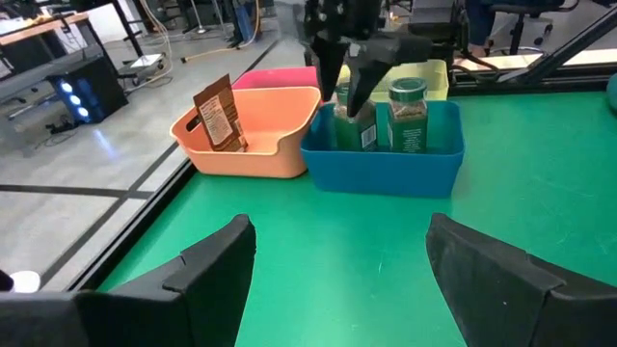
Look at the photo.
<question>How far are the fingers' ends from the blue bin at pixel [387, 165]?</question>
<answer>26.7cm</answer>
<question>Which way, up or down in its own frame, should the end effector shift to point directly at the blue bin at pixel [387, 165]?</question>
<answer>down</answer>
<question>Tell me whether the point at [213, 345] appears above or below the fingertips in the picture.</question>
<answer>below</answer>
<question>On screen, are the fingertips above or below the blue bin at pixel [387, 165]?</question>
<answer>below</answer>
